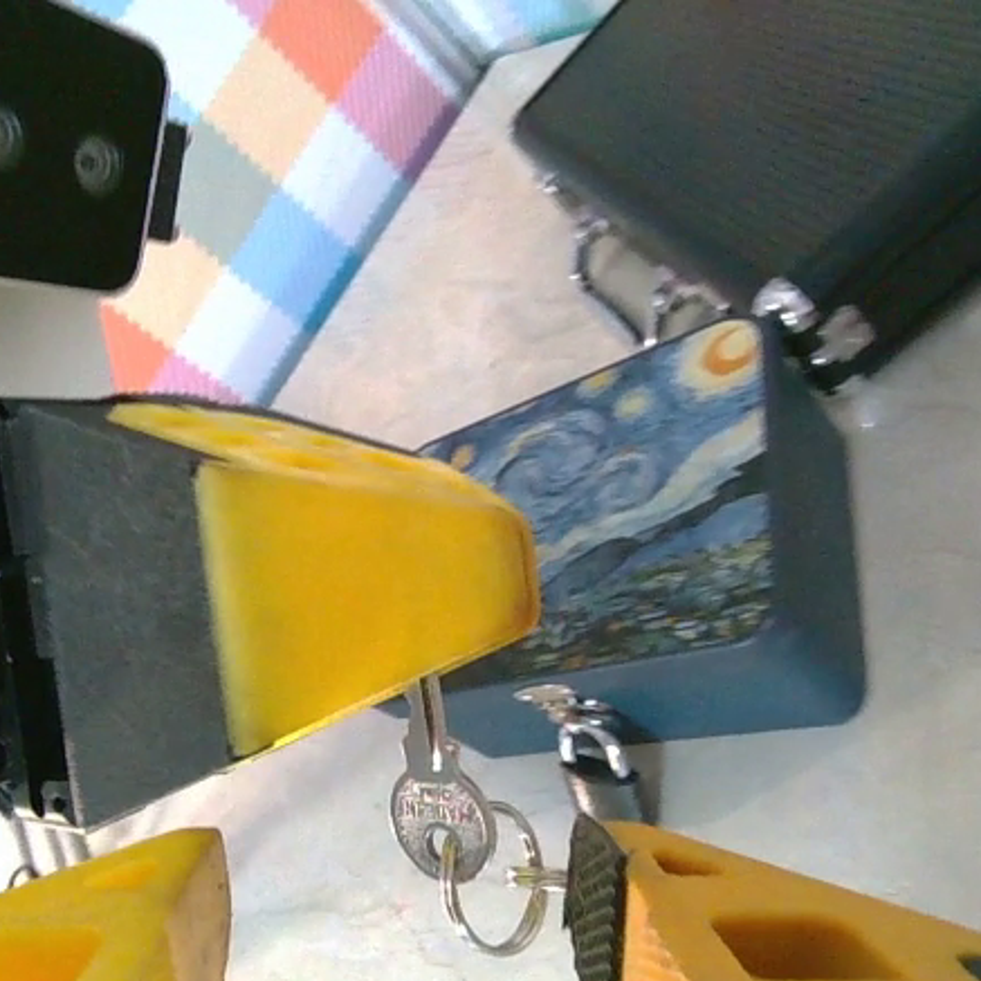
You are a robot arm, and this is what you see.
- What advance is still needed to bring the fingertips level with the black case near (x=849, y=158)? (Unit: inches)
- Close to 11.1 inches.
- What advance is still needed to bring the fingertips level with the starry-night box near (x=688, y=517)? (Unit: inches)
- Close to 7.5 inches.
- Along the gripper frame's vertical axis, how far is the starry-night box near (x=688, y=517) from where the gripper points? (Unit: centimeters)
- You'd move 4.5 centimeters down.
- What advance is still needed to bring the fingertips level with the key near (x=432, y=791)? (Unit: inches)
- Close to 0.9 inches.
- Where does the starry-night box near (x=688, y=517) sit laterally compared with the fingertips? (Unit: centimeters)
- 9.4 centimeters right, approximately.
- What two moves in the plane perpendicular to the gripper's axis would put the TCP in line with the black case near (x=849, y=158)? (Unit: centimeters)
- It's 16.6 centimeters right and 5.7 centimeters up.
